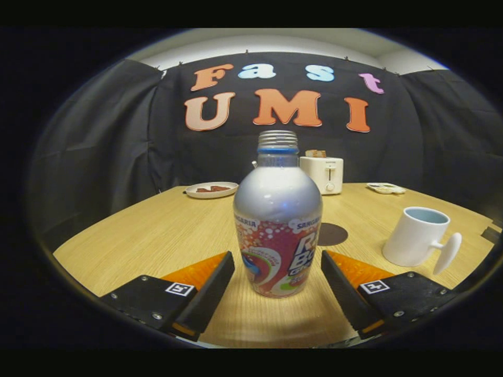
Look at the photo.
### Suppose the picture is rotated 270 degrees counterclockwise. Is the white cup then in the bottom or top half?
Bottom

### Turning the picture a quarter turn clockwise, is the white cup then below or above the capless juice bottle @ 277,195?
Below

